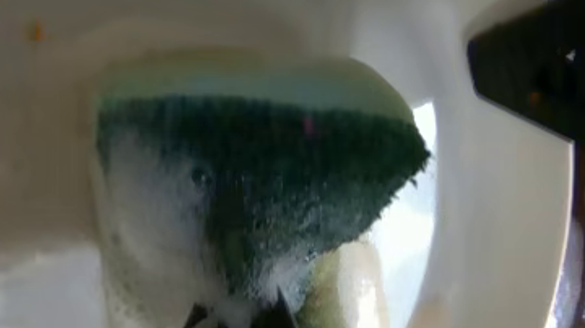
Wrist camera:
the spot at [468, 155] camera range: 14 centimetres
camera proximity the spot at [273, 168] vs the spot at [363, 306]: the spot at [273, 168]
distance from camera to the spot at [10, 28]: 8 centimetres
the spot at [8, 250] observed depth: 9 centimetres
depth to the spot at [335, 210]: 8 centimetres
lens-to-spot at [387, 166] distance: 8 centimetres
